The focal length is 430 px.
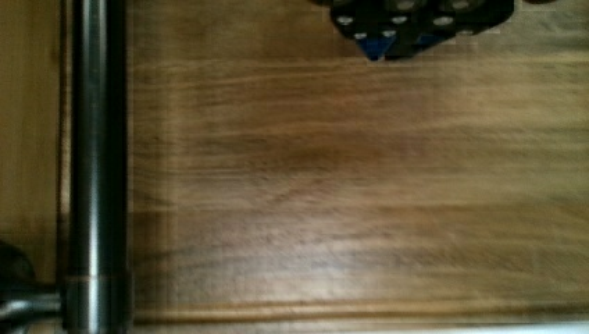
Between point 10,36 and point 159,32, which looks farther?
point 159,32

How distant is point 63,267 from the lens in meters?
0.228

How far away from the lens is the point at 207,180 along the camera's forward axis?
242 millimetres

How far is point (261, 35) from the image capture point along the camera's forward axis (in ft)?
0.831

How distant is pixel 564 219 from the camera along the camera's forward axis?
0.792ft

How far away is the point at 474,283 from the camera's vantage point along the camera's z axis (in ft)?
0.774

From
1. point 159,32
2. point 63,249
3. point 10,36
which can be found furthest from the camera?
point 159,32

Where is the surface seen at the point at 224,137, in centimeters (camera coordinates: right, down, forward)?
(-4.4, -1.4, 24.5)

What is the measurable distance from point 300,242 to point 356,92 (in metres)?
0.092

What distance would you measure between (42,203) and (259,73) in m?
0.133

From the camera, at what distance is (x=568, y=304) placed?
0.773ft

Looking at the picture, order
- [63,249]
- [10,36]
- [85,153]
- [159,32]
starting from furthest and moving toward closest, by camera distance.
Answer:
[159,32], [63,249], [10,36], [85,153]

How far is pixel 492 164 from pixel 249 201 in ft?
0.458

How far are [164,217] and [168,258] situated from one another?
22 millimetres

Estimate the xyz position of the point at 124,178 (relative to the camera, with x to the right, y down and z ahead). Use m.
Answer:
(-0.073, 0.007, 0.178)

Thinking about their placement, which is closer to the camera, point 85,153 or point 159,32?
point 85,153

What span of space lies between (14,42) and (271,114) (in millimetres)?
130

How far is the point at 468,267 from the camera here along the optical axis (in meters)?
0.237

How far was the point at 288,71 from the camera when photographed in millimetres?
251

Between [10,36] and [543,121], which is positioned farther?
[543,121]

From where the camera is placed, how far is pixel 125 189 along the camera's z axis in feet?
0.583

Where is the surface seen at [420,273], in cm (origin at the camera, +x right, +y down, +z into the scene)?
(6.5, 6.1, 23.6)

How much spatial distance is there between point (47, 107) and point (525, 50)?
272 millimetres
